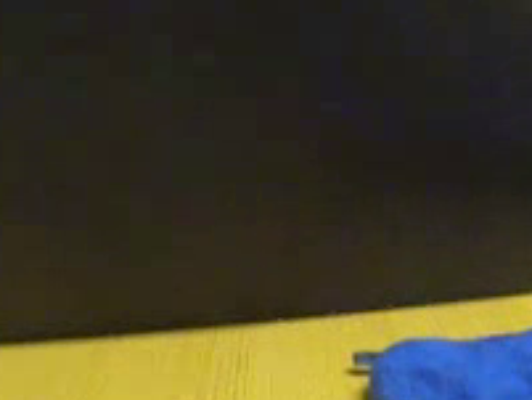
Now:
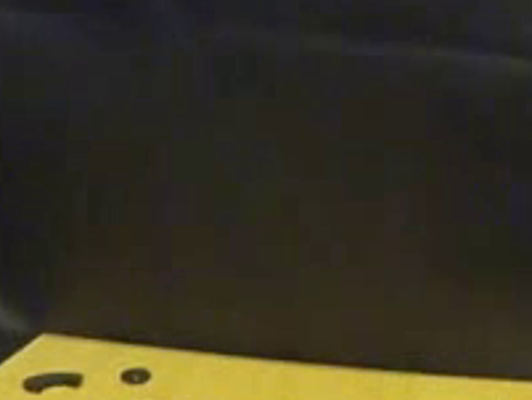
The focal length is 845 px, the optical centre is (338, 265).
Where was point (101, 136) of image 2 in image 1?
out of view
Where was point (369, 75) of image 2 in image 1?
out of view
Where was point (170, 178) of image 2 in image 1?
out of view
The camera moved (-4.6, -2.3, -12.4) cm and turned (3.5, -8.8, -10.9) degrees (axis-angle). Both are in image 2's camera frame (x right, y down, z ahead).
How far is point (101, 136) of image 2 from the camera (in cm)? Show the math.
Same point in image 1: out of view, so can't triangulate
Depth by eye ≈ 56.0 cm
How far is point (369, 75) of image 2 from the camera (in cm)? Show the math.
Same point in image 1: out of view, so can't triangulate
Depth by eye ≈ 51.9 cm
